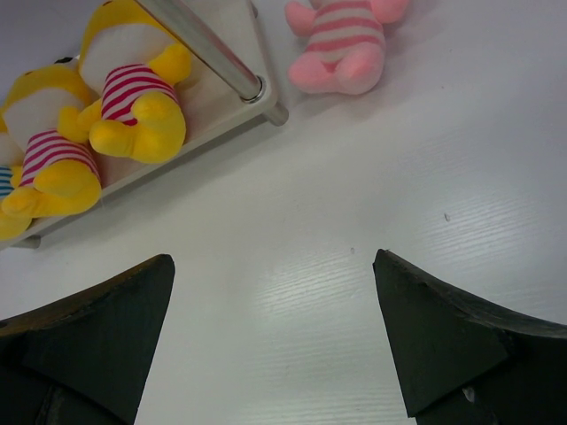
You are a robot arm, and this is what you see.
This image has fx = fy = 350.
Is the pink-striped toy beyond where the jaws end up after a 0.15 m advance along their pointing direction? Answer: yes
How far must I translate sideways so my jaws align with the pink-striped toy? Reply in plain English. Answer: It comes to 0.058 m to the right.
